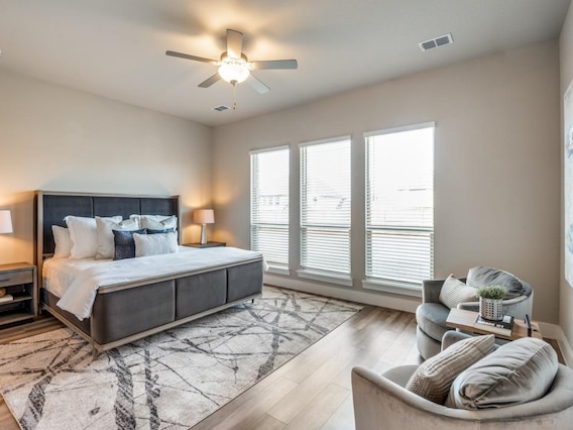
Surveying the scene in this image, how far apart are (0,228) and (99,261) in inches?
41.5

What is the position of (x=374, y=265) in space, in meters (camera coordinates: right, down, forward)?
(1.23, 0.71, 4.37)

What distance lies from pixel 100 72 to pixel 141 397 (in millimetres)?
3660

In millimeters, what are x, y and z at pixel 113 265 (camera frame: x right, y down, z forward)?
(-1795, 529, 3250)

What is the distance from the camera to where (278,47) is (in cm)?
325

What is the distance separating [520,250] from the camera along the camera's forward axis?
3314 millimetres

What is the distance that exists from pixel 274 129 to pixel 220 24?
2.59m

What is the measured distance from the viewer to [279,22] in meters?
2.81

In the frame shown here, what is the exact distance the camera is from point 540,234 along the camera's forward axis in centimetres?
320

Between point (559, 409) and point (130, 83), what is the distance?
4.94m

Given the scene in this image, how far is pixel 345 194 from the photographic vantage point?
182 inches

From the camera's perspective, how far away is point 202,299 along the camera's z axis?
11.7ft

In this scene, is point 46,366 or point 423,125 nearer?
point 46,366

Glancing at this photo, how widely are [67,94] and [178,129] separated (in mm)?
1765

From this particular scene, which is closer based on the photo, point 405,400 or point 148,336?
point 405,400

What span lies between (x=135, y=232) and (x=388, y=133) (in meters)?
3.56

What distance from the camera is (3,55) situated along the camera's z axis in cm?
341

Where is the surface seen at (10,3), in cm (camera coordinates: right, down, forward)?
(-225, -172, 255)

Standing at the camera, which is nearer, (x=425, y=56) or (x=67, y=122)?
(x=425, y=56)

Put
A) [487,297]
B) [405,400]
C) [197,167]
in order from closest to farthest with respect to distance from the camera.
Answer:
1. [405,400]
2. [487,297]
3. [197,167]

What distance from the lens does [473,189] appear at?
11.7ft

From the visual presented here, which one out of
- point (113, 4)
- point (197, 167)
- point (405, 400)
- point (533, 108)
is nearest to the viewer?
point (405, 400)

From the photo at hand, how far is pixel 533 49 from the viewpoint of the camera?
320 cm
